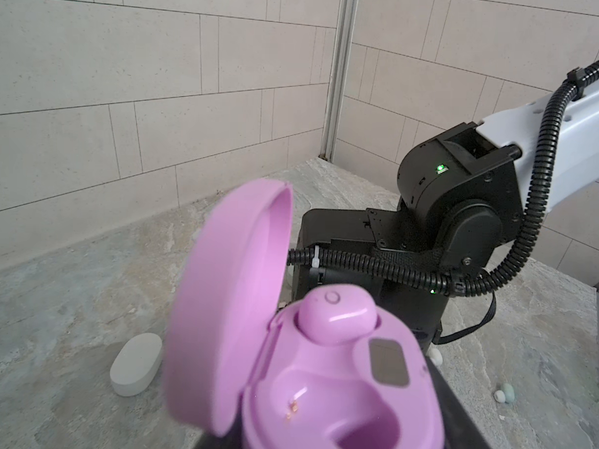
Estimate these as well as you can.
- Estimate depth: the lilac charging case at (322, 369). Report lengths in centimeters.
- approx. 7.1 cm
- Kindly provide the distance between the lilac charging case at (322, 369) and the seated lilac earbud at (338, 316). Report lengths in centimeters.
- approx. 1.3 cm
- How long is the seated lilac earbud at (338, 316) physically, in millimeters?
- approx. 20 mm
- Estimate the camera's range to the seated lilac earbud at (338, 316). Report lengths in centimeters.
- approx. 8.1 cm
